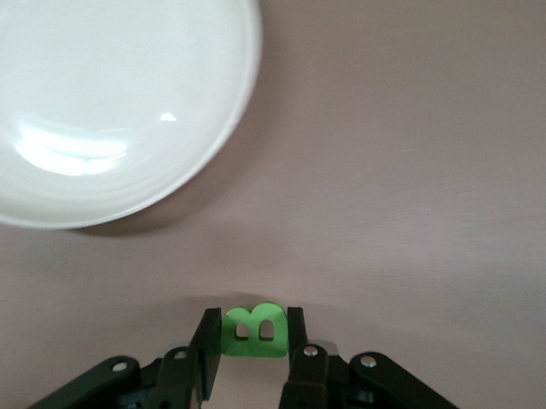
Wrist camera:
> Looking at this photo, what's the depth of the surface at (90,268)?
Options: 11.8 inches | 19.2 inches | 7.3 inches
7.3 inches
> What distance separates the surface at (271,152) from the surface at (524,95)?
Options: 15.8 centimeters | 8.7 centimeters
15.8 centimeters
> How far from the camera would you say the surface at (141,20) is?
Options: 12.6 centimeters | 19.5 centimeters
19.5 centimeters
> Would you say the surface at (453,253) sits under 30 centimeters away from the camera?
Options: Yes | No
Yes
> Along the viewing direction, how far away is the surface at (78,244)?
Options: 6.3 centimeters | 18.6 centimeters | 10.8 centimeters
18.6 centimeters
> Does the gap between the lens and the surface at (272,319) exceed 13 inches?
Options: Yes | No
No
